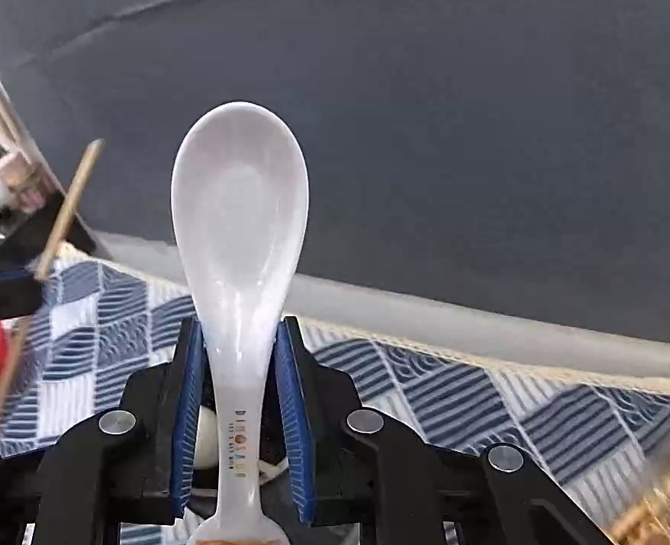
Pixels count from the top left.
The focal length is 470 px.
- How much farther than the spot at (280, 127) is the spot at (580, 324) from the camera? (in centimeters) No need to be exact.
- It's 26 cm farther away.
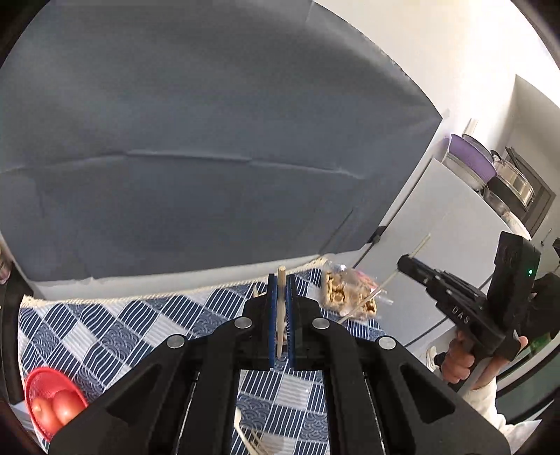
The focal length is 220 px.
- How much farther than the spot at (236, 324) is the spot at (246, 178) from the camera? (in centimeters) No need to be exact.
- It's 31 cm farther away.
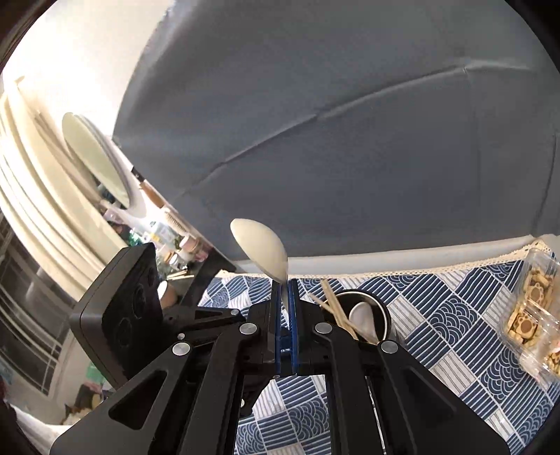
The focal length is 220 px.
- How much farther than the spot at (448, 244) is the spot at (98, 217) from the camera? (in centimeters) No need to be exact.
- It's 60 cm farther away.
